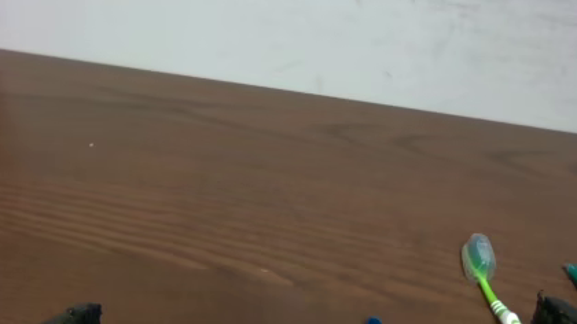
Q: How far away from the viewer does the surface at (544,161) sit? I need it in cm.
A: around 51.1 cm
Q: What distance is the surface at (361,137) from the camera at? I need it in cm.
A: around 52.5 cm
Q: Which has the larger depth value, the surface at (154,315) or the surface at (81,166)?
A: the surface at (81,166)
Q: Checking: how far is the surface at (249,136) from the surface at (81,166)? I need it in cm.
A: around 17.4 cm
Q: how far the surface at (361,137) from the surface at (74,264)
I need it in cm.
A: around 32.9 cm
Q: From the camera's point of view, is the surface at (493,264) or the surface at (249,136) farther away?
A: the surface at (249,136)
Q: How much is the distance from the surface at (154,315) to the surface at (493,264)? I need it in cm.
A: around 25.0 cm
